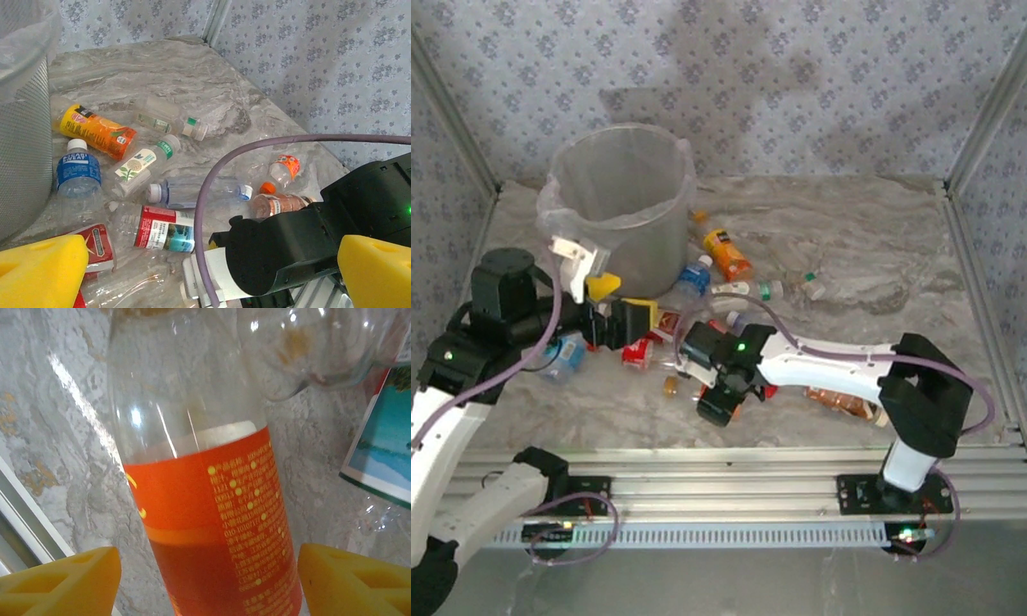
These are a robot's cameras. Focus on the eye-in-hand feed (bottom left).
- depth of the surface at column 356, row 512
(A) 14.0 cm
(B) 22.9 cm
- (A)
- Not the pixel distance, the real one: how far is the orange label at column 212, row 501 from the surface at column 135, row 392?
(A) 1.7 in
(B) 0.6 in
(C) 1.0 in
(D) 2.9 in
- (D)
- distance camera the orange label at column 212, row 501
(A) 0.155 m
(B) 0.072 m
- (B)
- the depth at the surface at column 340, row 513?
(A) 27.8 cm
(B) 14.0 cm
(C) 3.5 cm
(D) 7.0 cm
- (B)
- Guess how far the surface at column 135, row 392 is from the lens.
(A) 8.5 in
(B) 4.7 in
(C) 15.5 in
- (B)
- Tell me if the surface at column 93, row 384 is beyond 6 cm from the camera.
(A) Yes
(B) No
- (A)
